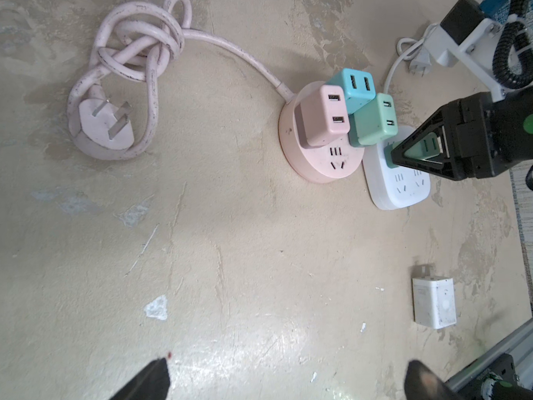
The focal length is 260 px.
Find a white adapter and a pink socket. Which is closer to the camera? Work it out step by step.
White adapter: at (434, 302), depth ≈ 33.3 cm
Pink socket: at (316, 162), depth ≈ 26.2 cm
Depths: 26.2 < 33.3
Closer: pink socket
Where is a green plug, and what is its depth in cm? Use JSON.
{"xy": [425, 149], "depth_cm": 28.4}
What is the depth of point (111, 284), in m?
0.188
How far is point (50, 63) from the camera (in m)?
0.185
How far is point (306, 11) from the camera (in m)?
0.321
